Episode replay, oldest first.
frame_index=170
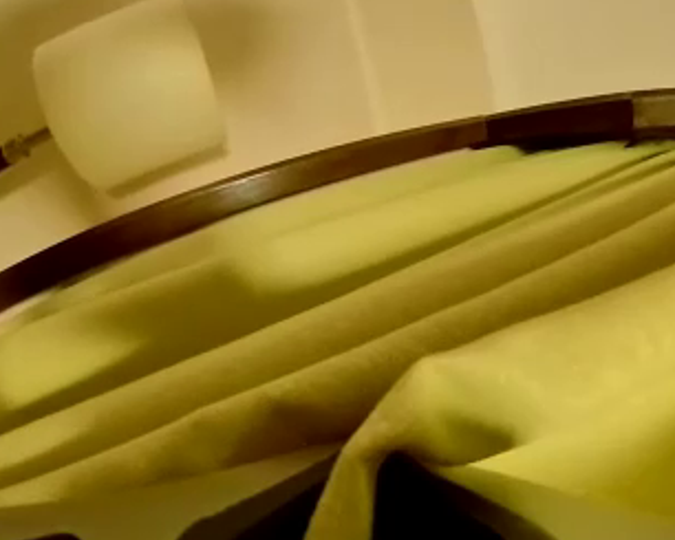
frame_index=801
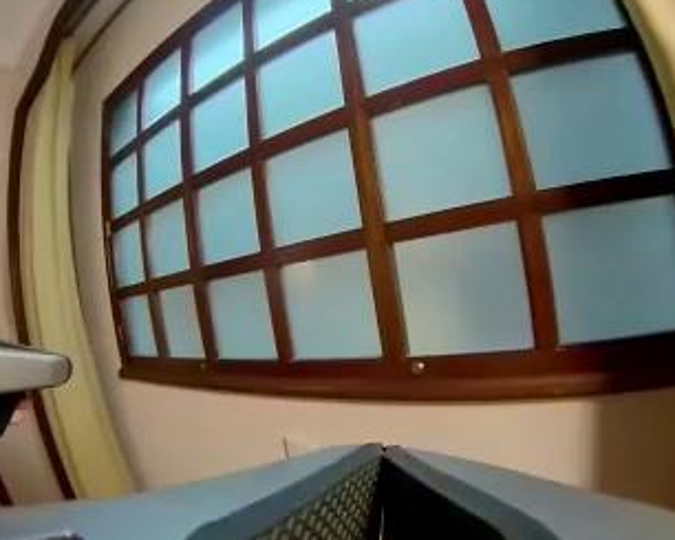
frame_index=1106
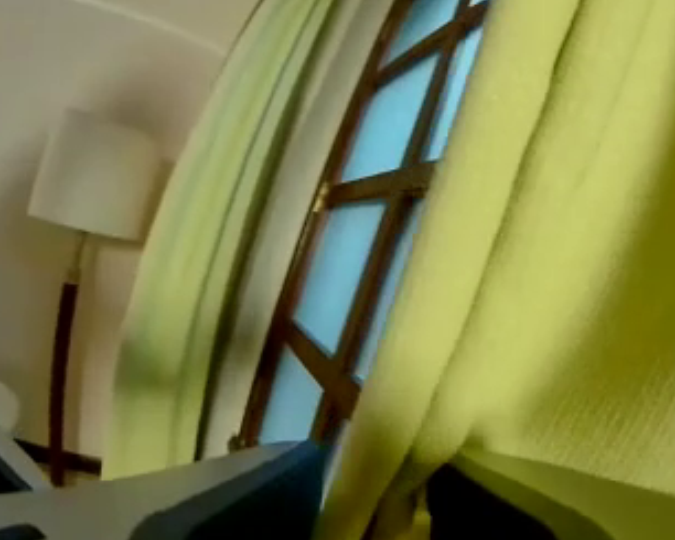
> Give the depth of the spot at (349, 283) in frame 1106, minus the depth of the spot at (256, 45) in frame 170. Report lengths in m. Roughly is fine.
-0.51m
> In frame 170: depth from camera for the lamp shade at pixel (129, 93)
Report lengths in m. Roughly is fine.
0.64m
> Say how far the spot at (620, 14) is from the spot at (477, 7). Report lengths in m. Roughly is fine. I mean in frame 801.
0.26m
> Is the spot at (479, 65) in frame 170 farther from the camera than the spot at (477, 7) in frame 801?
yes
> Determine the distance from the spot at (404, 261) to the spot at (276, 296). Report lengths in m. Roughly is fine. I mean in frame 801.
0.32m
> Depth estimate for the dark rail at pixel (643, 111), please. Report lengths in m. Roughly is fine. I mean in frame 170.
0.37m
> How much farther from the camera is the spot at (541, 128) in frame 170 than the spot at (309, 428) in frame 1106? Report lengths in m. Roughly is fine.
0.10m
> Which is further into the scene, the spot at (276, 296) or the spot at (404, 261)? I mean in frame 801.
the spot at (276, 296)
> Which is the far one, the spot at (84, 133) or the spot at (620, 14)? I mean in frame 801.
the spot at (84, 133)
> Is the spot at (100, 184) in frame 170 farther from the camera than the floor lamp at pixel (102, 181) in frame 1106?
no
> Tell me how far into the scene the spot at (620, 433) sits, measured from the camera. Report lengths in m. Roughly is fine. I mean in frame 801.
0.40m
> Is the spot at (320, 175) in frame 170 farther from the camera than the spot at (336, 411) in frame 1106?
yes
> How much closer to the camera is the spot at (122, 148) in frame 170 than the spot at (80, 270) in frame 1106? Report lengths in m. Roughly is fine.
0.48m
